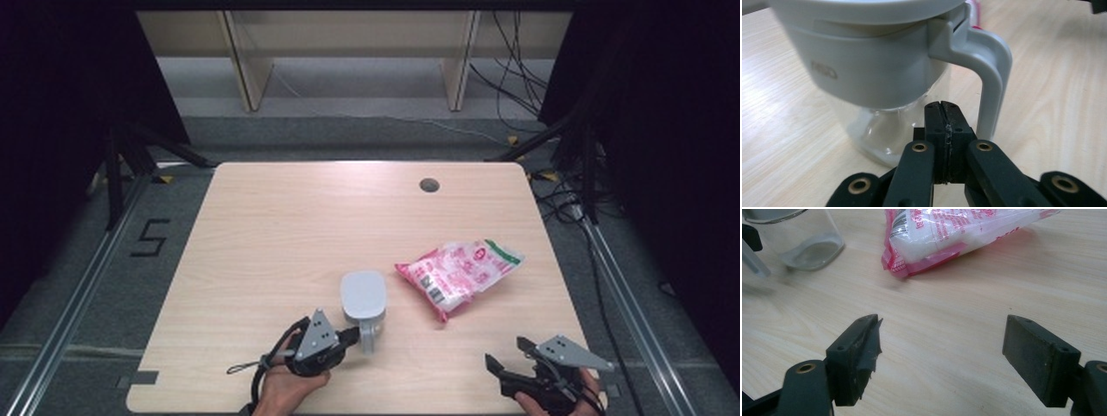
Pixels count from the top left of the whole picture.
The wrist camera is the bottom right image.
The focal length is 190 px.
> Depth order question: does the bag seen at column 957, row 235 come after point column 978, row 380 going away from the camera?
yep
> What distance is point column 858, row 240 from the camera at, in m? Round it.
approximately 0.27 m
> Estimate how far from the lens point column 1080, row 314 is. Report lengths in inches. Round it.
approximately 6 in
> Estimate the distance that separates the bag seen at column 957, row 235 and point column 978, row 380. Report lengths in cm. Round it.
approximately 13 cm
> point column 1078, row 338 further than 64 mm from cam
yep
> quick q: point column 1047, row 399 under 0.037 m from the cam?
nope
